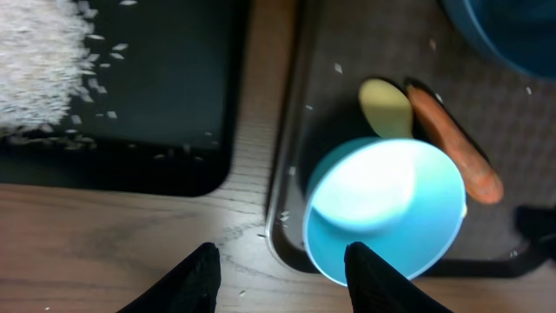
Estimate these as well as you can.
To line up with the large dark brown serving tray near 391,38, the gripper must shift right.
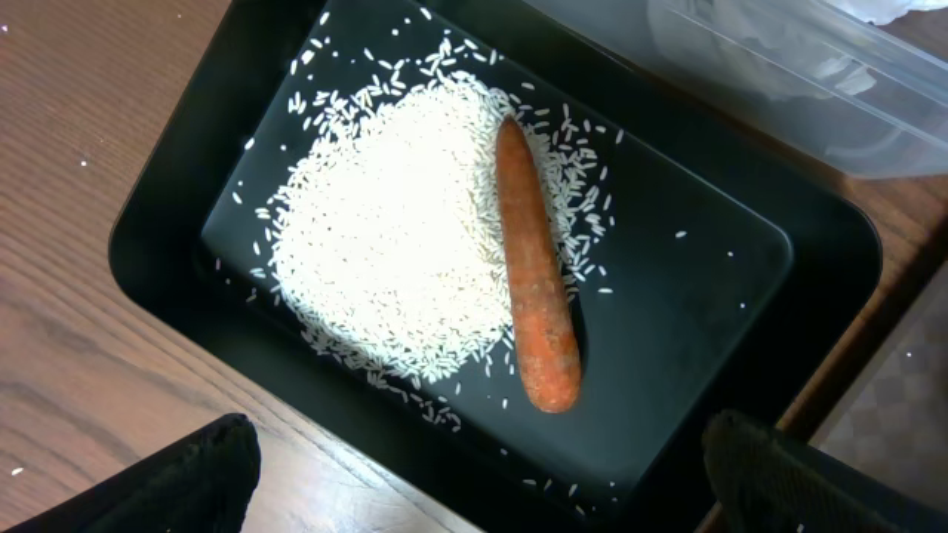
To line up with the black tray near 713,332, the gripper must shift right.
